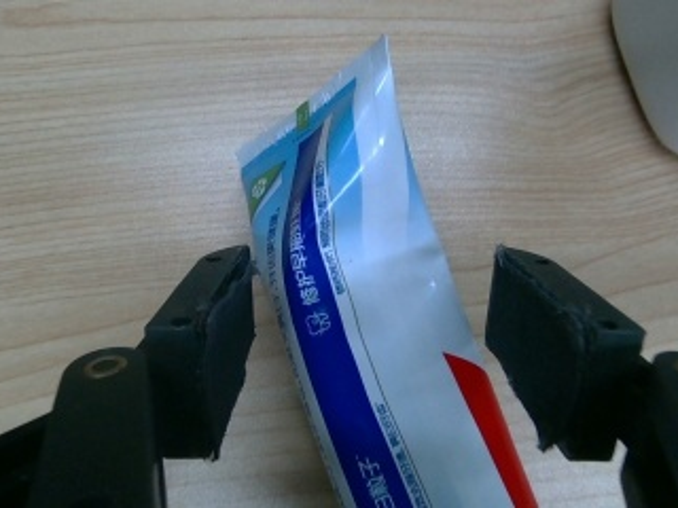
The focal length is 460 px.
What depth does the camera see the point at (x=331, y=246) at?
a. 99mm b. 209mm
a
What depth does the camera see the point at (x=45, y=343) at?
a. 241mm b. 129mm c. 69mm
b
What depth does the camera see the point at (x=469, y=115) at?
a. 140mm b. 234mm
a
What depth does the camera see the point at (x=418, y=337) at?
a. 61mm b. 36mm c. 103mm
c
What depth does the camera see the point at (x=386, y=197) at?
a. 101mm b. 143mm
a
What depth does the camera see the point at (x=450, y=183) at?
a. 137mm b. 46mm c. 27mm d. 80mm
a
